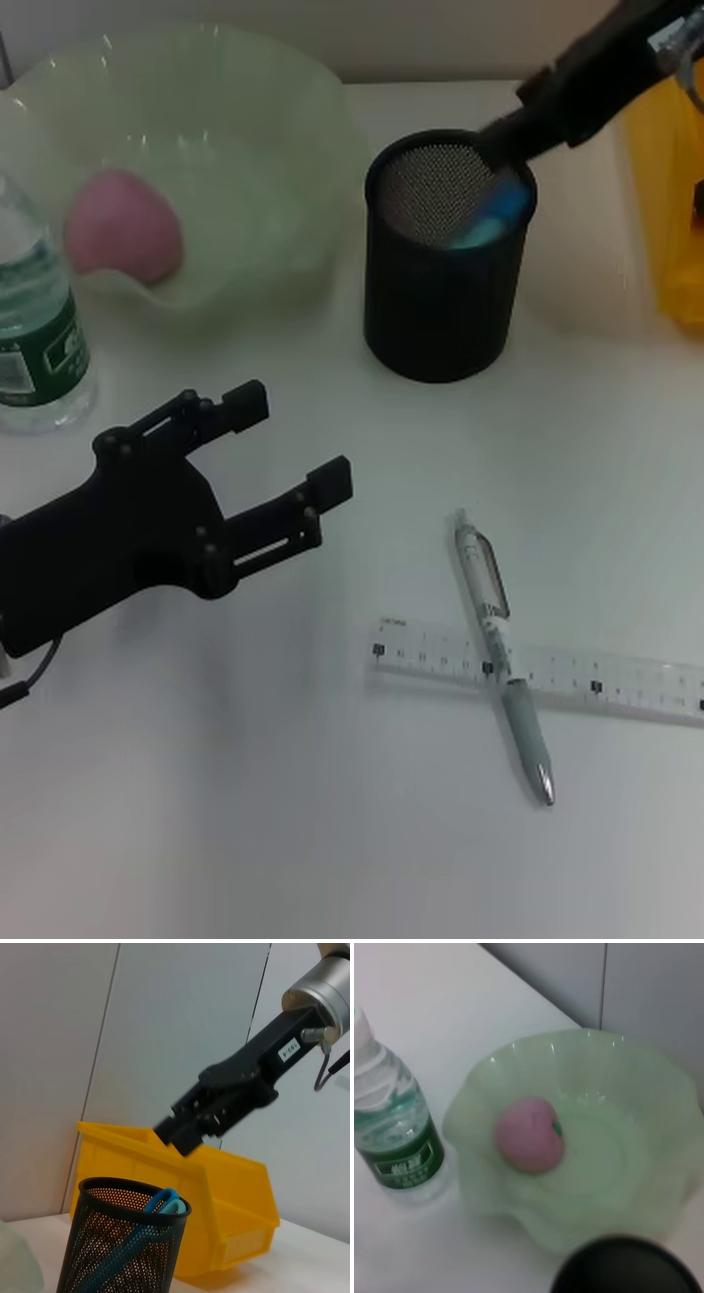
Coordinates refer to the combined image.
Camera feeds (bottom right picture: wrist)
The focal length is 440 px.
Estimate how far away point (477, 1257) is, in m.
0.355
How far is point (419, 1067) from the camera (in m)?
0.489
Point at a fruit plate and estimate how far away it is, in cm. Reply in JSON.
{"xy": [642, 1162], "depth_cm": 40.0}
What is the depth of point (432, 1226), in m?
0.372
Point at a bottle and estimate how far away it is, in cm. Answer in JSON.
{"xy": [383, 1126], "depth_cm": 30.4}
